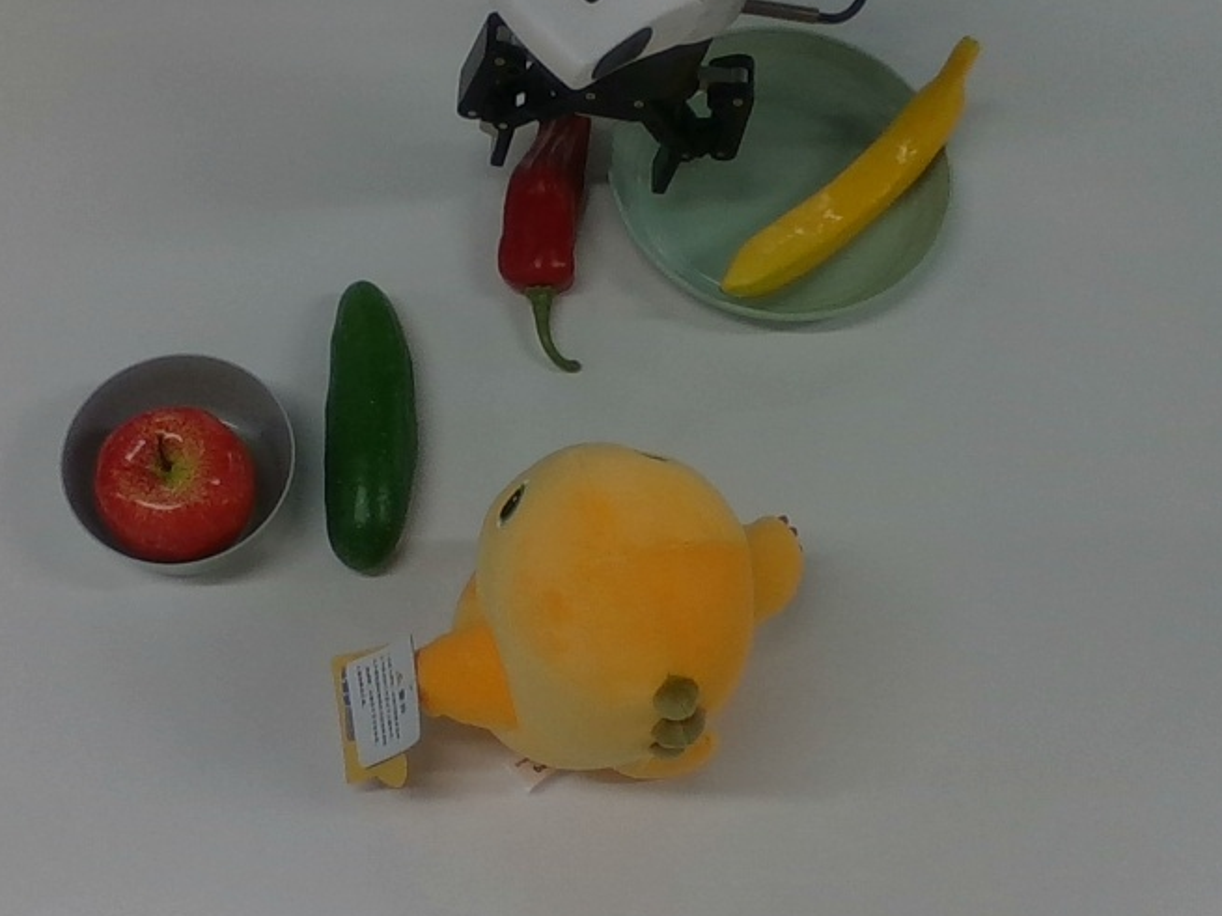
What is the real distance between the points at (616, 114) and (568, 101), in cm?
3.3
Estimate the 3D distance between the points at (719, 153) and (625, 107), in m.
0.06
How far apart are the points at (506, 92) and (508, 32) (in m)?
0.05
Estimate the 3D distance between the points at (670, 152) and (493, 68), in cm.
12.0
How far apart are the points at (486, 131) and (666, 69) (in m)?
0.14
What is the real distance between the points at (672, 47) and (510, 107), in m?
0.12
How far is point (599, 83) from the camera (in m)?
0.81
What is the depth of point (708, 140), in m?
0.89
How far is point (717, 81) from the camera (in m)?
0.85
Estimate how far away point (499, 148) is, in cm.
90.5
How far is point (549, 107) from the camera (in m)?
0.86
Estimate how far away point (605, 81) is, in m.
0.81
